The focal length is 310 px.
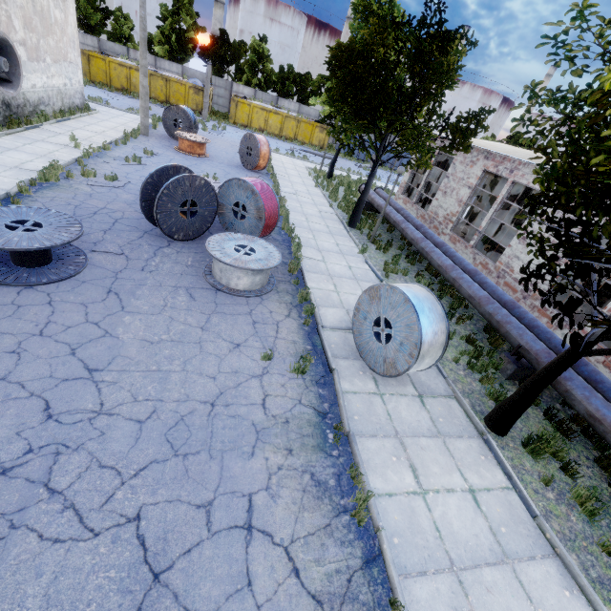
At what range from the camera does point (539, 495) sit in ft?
18.6

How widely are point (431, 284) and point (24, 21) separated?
21.7 m

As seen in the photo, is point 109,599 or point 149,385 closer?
point 109,599

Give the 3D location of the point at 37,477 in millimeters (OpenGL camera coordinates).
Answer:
(-3369, -2168, -3844)

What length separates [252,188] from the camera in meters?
9.67

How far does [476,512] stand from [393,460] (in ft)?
4.87

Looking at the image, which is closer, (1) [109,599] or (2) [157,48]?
(1) [109,599]

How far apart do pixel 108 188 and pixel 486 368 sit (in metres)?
14.1

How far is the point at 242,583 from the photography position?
3.56 metres

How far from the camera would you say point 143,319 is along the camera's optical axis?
654 cm

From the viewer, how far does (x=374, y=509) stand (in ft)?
14.8

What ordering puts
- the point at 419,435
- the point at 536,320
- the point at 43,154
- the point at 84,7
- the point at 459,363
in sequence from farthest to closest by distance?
the point at 84,7, the point at 43,154, the point at 536,320, the point at 459,363, the point at 419,435

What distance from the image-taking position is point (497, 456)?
6.03 m

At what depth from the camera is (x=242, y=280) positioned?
8.12m

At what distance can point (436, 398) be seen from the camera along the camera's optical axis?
703 cm

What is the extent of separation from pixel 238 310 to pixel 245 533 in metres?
4.73

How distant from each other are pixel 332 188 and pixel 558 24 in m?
16.9

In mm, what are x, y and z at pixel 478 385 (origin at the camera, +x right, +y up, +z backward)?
(4464, -2054, -7871)

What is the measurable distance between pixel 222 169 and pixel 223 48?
3537cm

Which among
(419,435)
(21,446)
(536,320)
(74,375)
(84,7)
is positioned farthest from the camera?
(84,7)

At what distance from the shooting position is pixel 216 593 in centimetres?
344

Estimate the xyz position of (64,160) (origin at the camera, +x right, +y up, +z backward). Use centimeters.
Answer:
(-981, 589, -1244)

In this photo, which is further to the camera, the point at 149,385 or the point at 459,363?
the point at 459,363
